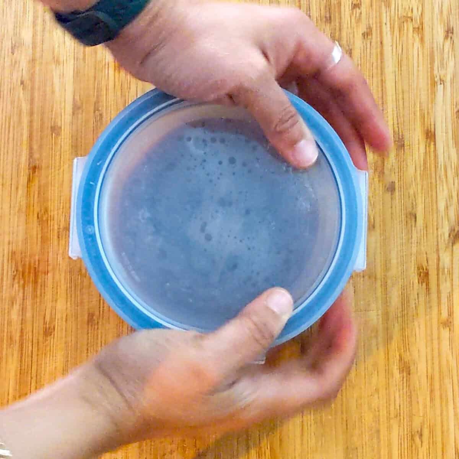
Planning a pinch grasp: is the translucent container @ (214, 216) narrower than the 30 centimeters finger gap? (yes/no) Yes
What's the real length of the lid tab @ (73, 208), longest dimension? Approximately 5.8 centimeters
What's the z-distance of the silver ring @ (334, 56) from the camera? Approximately 47.5 centimeters
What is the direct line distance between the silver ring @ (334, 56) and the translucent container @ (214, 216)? Approximately 12.9 centimeters
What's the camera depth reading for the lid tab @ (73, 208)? Approximately 43.8 centimeters
